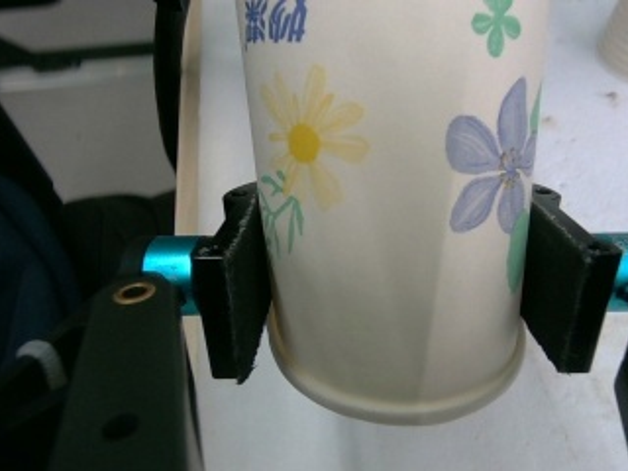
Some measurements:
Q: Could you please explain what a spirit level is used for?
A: A spirit level is used to check whether a surface is perfectly horizontal or vertical.
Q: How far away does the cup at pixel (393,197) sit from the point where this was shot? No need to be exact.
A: Estimated at 7 centimeters.
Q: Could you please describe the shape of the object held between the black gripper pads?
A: It is a round, tapered cylinder that gets narrower toward the end with the rolled rim.
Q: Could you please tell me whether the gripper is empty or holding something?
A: Holding something
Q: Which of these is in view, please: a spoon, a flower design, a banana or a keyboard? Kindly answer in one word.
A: Flower
